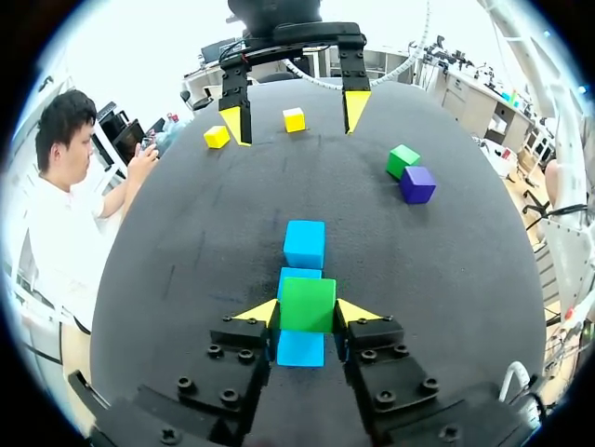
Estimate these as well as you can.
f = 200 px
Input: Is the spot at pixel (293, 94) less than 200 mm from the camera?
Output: Nope
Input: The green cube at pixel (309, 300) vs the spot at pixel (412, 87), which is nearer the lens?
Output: The green cube at pixel (309, 300)
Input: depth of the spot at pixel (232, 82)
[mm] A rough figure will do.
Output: 134 mm
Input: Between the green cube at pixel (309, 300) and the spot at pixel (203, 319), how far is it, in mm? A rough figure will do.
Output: 121 mm
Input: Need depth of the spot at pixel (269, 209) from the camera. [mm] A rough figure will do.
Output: 213 mm
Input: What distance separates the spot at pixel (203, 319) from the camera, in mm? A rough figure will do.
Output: 152 mm
